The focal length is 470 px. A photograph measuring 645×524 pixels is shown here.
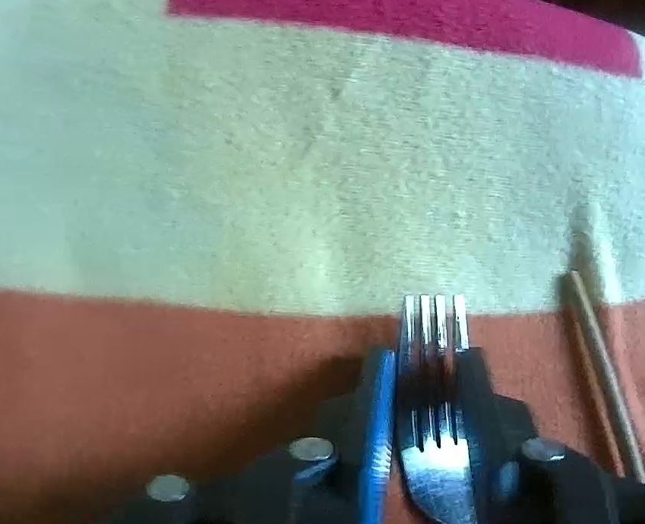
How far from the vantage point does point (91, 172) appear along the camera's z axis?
12.5cm

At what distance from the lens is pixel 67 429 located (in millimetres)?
111

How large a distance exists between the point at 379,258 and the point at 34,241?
0.107 meters

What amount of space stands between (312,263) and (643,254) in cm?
11.6

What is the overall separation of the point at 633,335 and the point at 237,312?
0.130 m

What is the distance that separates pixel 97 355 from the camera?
4.74 inches

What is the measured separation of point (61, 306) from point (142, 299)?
0.027 meters

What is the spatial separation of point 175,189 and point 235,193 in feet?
0.057

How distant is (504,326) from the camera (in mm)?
133

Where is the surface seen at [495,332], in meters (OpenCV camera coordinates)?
(0.051, 0.021, 0.132)

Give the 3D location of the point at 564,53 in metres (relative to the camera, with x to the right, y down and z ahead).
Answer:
(0.077, -0.069, 0.128)

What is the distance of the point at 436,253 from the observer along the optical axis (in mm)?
136

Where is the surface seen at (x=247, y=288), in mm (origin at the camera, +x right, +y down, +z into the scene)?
(-21, 7, 130)

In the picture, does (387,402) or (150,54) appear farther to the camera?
(150,54)

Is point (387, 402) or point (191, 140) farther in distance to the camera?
point (191, 140)

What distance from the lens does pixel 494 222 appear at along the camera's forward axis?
0.136 metres

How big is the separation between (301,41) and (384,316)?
0.082 meters

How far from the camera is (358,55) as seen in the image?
0.125m

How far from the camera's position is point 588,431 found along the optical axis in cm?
12.1

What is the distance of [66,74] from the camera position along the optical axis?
0.119 meters

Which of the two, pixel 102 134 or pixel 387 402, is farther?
pixel 102 134
